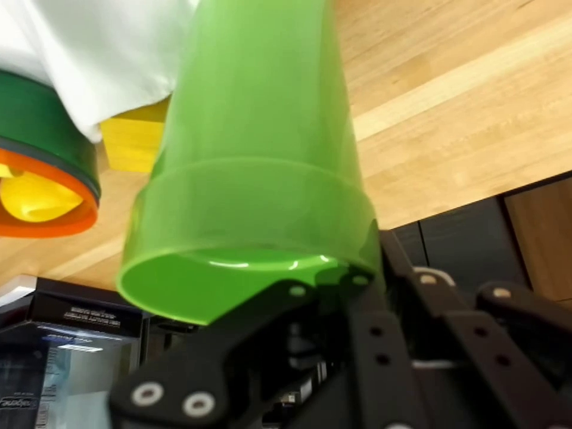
Q: Estimate the distance from the camera to the green cup @ (263, 131).
A: About 5.0 inches
Q: Which is closer to where the photo was taken from, the spot at pixel (192, 400) or the spot at pixel (471, 162)?
A: The spot at pixel (192, 400)
Q: From where this photo was taken, how far away is the spot at pixel (373, 152)?
A: About 14.4 inches
